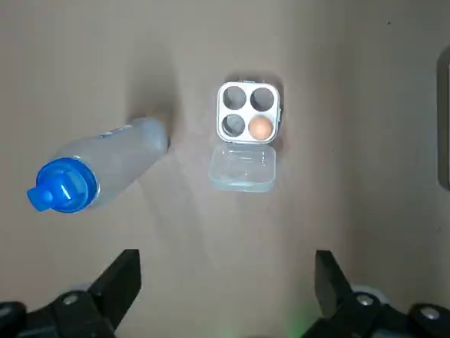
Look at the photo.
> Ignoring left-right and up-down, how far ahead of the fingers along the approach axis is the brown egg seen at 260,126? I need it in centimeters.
35.1 centimeters
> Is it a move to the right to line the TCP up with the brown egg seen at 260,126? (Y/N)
Y
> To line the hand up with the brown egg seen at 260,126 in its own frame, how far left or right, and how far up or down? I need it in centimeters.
right: 2.7 centimeters, up: 5.9 centimeters
